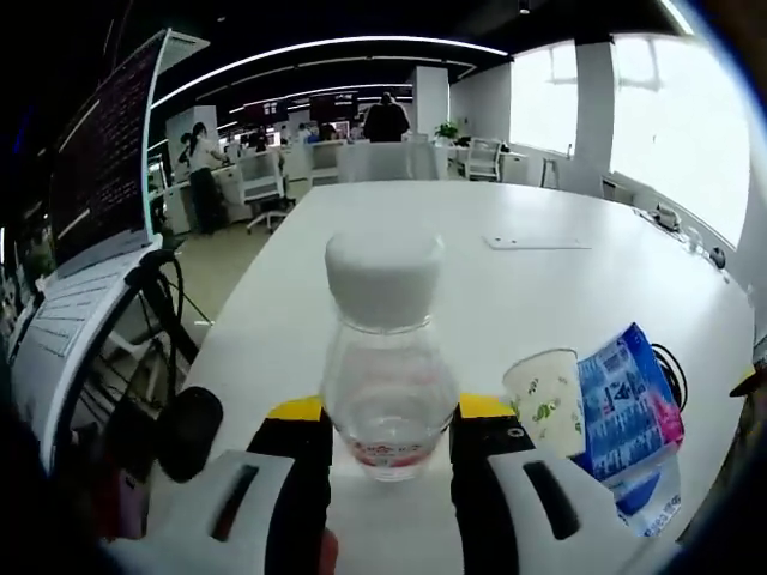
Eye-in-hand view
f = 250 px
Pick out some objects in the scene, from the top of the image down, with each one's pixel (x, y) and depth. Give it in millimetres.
green potted plant: [446, 133], 3004 mm
white office chair: [322, 157], 2247 mm
white office chair: [376, 161], 939 mm
white office chair: [482, 162], 2831 mm
white office chair: [261, 181], 2285 mm
white power strip: [496, 242], 456 mm
patterned paper cup: [543, 389], 140 mm

